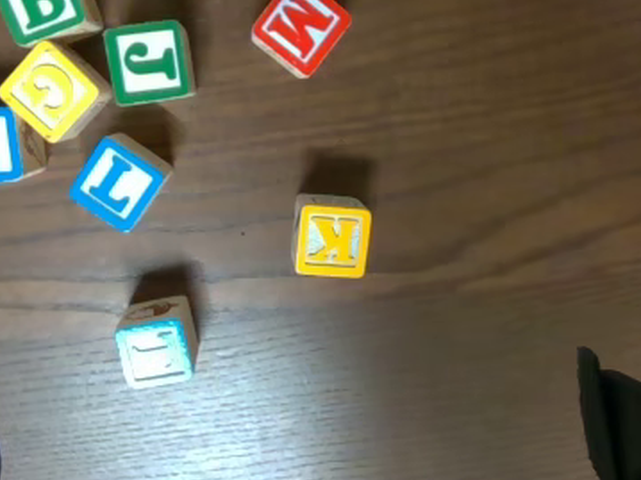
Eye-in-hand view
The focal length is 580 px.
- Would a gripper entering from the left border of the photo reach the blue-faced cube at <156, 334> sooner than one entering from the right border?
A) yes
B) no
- A) yes
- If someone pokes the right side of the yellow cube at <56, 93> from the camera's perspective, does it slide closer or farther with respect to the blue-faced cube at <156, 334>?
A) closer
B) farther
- B) farther
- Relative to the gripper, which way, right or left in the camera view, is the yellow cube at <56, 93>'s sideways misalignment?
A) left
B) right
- A) left
